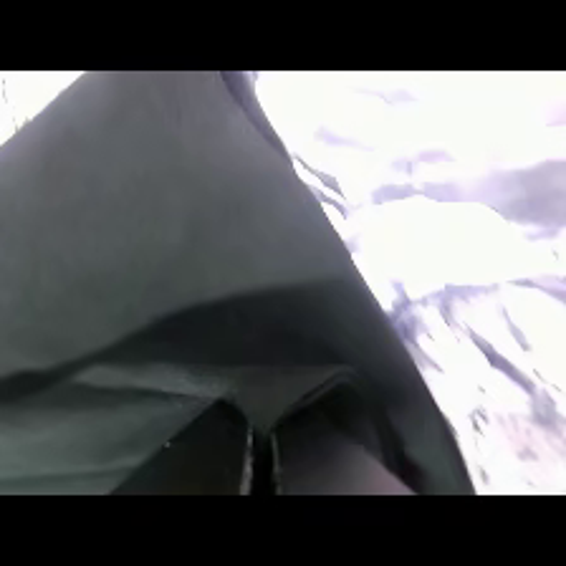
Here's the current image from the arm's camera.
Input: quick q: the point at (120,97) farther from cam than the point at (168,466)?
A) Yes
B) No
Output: A
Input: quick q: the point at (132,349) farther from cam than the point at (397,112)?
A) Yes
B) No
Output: A
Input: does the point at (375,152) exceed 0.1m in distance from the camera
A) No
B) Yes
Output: B
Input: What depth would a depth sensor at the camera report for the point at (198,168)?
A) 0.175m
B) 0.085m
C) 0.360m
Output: A
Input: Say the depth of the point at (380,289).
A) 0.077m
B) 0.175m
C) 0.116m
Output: B
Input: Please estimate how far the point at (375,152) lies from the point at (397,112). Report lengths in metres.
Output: 0.012m.
